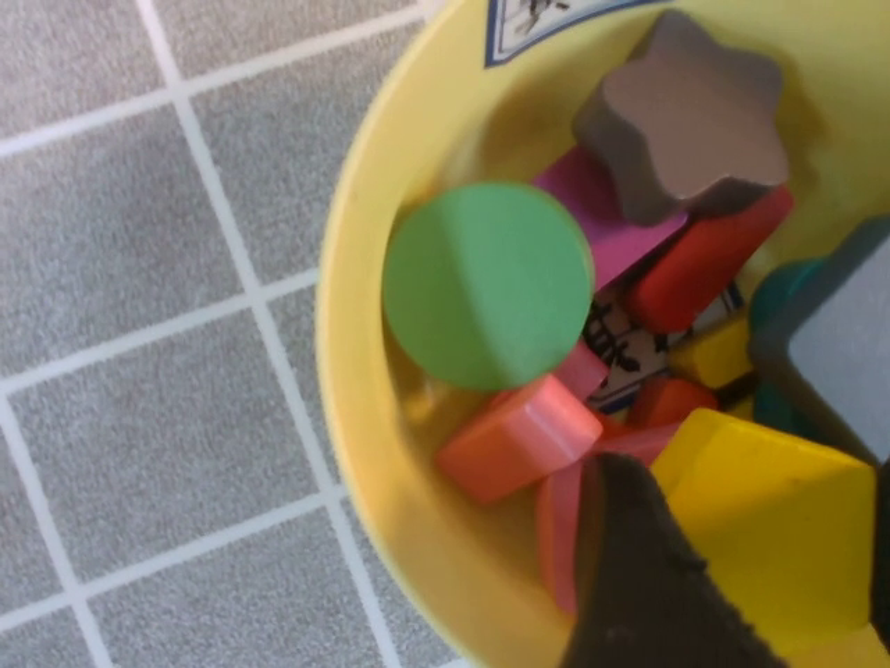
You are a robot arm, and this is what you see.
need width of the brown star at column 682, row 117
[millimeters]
About 32 millimeters.

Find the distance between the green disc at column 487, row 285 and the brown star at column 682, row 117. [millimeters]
About 40 millimeters.

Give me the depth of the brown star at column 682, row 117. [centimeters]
About 13.3 centimeters.

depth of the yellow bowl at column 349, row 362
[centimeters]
About 11.7 centimeters.

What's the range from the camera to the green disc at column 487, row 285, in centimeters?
About 13.1 centimeters.

